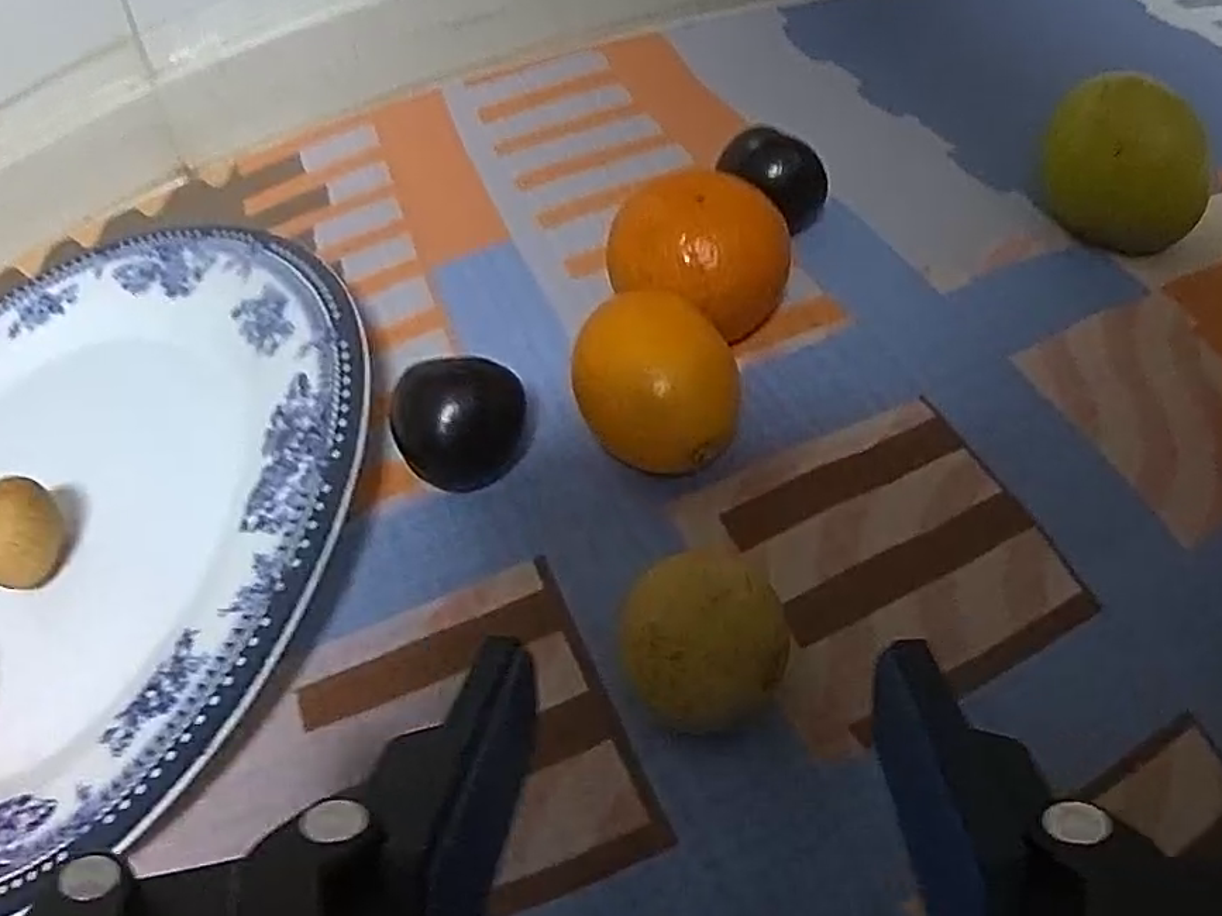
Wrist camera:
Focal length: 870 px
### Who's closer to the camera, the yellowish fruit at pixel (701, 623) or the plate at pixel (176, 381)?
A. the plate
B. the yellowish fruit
B

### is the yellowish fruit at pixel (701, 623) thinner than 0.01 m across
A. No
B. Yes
A

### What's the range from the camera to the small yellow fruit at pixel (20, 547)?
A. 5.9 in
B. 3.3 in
A

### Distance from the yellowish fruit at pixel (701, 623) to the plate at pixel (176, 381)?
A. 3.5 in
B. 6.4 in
B

